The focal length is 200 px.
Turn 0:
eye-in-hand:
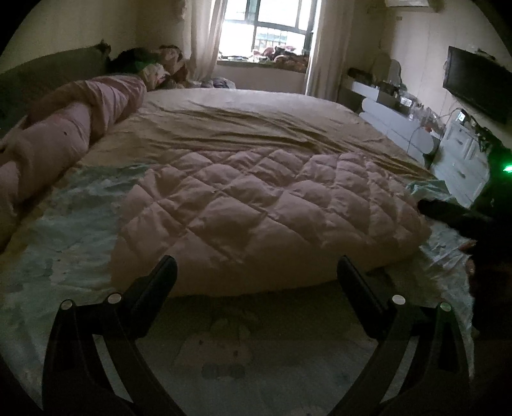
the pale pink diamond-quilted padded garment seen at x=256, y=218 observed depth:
0.242m.
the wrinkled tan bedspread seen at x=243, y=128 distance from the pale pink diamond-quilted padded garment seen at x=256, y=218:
0.538m.
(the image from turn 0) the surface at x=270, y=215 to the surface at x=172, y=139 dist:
0.509m.
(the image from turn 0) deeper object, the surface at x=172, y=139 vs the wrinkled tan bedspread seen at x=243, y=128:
The wrinkled tan bedspread seen at x=243, y=128.
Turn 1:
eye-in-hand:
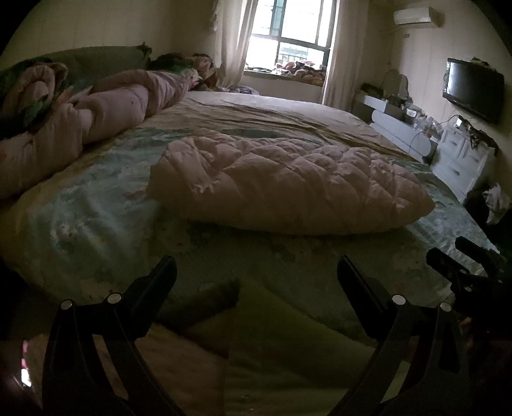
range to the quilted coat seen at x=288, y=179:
0.283m.
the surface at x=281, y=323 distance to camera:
0.178m.
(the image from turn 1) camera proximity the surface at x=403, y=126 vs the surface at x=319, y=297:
The surface at x=319, y=297.
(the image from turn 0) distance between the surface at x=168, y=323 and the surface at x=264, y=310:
0.130m.
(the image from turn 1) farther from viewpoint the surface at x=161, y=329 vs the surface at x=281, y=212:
The surface at x=281, y=212.
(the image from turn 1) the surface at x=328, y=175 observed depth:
0.313m.
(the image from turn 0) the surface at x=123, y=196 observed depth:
0.374m.
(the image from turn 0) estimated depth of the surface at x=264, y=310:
0.236m.
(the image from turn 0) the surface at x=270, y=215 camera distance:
0.248m.
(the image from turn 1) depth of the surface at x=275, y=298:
0.201m.
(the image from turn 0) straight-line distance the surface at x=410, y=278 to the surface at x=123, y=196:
0.627m.
